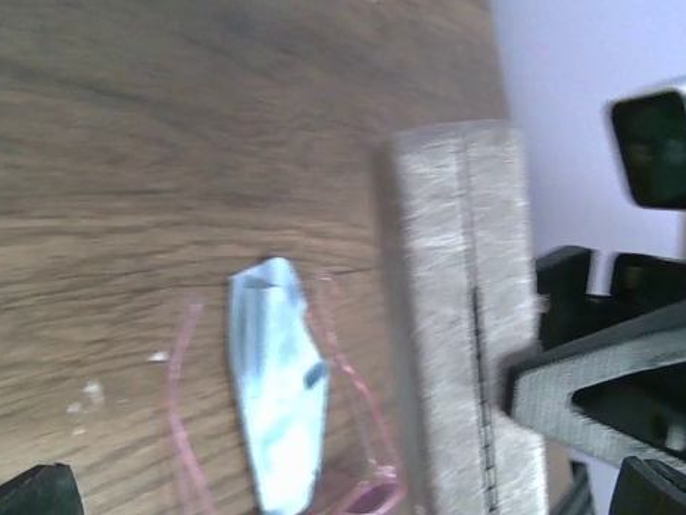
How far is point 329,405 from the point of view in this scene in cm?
37.1

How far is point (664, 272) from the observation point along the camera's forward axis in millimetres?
200

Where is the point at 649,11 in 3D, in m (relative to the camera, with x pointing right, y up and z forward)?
(0.364, 0.292, 0.692)

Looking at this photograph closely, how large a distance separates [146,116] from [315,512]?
0.248 m

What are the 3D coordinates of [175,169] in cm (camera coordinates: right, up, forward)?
(-8.9, 4.6, 30.8)

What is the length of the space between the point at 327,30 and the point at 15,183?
0.282m

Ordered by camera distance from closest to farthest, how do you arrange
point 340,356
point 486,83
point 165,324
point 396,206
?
point 396,206
point 165,324
point 340,356
point 486,83

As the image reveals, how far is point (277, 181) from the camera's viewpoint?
371 mm

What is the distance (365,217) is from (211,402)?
0.203m

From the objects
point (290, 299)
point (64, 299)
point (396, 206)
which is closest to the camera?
point (396, 206)

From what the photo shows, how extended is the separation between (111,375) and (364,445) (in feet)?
0.649

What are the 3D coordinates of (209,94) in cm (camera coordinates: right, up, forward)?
(-7.7, 9.4, 33.8)

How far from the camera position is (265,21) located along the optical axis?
39.1 cm

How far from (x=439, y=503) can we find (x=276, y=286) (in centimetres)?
20.1

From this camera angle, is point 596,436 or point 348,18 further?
point 348,18

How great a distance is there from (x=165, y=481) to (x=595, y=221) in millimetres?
639

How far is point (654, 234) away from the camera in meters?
0.699

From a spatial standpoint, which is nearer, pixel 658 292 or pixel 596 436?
pixel 596 436

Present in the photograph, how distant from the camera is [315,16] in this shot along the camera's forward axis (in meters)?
0.441

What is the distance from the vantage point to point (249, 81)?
1.206 ft

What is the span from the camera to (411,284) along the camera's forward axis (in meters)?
0.148

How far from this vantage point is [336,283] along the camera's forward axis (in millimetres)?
402

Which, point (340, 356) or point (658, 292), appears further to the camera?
point (340, 356)
